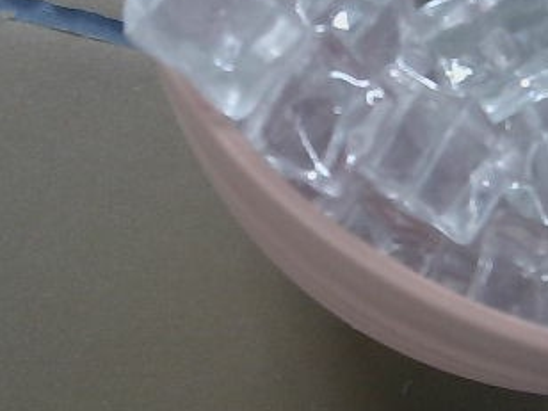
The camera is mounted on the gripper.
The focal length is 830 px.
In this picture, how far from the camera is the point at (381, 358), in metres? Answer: The point at (381, 358) sits about 0.223m away.
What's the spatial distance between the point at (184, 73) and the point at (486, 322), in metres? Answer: I'd say 0.066m.
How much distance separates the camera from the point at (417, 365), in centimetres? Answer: Looks like 22.3cm.
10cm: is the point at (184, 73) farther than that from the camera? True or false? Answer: true
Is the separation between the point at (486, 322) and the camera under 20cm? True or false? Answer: true
